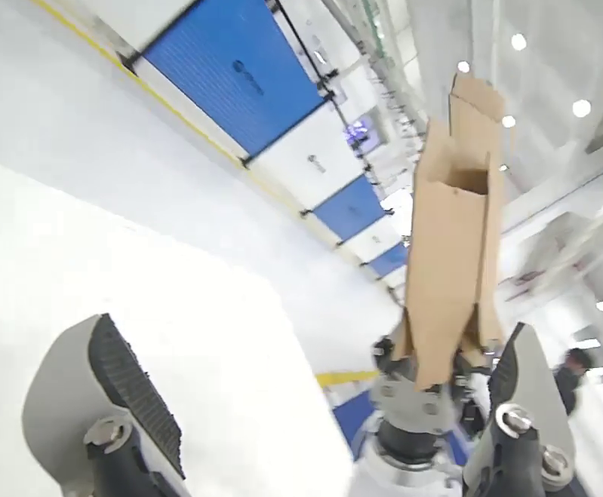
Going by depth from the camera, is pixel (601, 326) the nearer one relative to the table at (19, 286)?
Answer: No.
